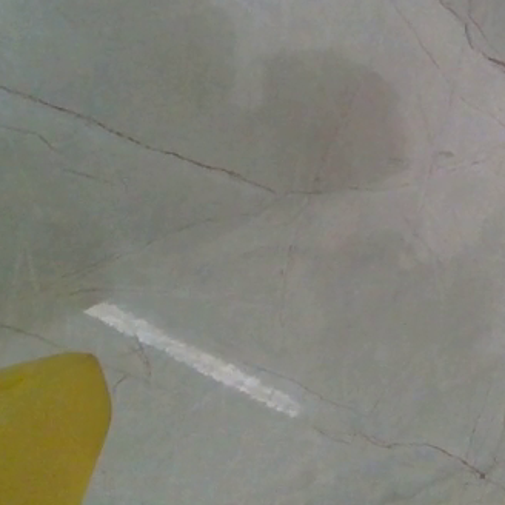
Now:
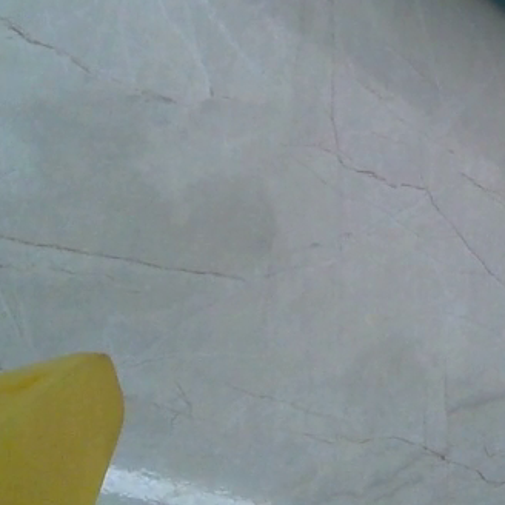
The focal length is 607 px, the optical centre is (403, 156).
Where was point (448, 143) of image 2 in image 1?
out of view
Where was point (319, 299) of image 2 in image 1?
[380, 243]
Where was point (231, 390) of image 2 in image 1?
[218, 353]
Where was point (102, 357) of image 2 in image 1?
on the gripper
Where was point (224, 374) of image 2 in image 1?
[211, 329]
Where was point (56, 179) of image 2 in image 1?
out of view
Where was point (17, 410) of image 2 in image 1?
on the gripper
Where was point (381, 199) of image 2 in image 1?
out of view
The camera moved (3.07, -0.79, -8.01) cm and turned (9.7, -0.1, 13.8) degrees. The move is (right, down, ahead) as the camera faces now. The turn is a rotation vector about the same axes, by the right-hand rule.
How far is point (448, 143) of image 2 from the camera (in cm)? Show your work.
Same point in image 1: out of view, so can't triangulate
Depth by eye ≈ 22.4 cm
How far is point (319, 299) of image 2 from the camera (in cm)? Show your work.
Same point in image 1: (380, 243)
Lens distortion: small
Corrected for the turn = (380, 243) rotated by (-9.7, 0.1, -13.8) degrees = (415, 354)
Parallax in x = 415 - 319 = 96 px
Pixels from centre = 415 - 403 = 12 px
Depth = (focal length × move right - pixels from centre × move ahead) / parallax = (607 × 3.07 - 12 × (-8.01)) / 96 = (1863.49 - (-96.12)) / 96 = 1959.61 / 96 = 20.4 cm
